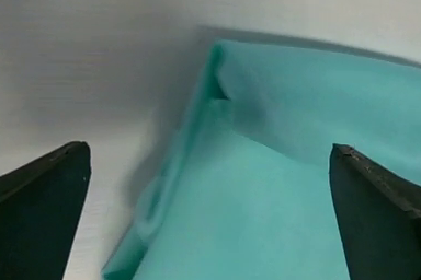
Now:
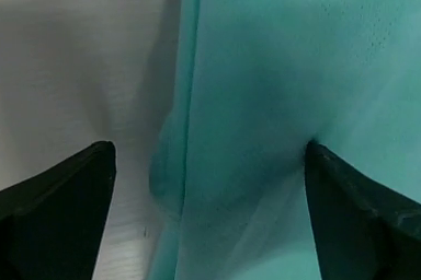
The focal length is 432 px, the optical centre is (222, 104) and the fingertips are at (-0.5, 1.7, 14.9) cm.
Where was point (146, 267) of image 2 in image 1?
[107, 250]
